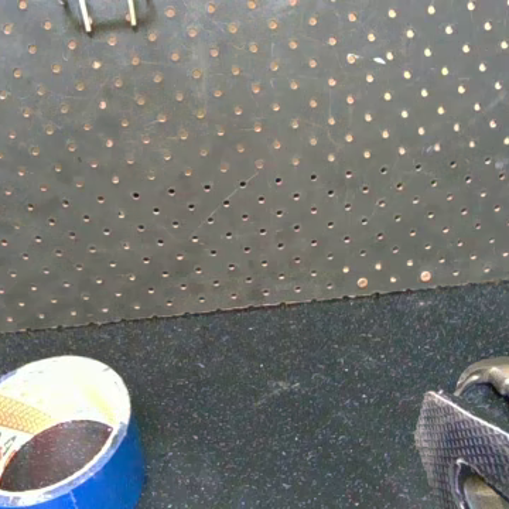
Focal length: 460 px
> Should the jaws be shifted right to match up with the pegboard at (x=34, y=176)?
No.
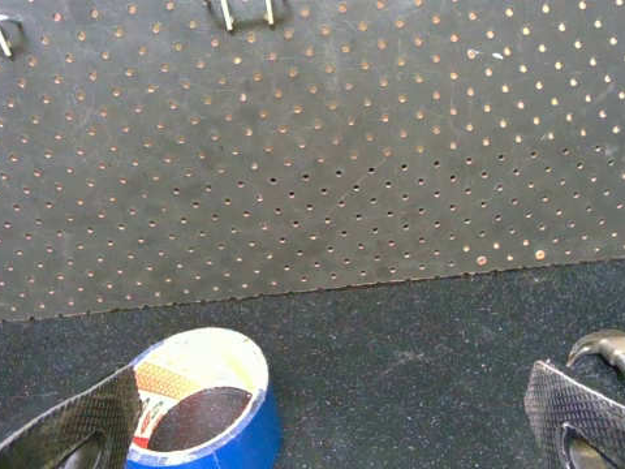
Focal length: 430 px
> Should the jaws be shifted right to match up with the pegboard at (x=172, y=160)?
No.
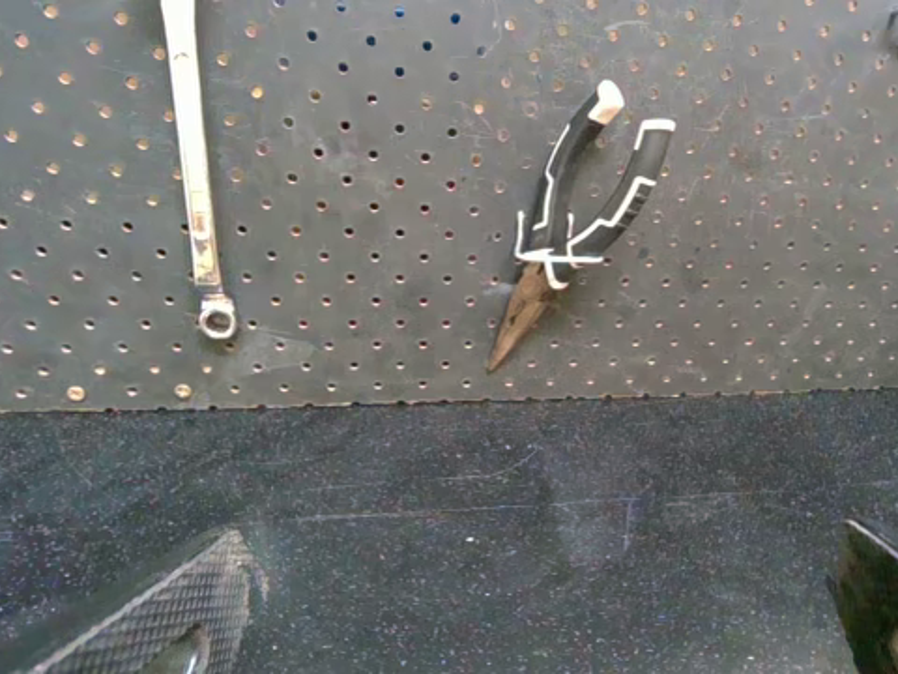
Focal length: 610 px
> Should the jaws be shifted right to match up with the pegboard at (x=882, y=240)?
Yes.
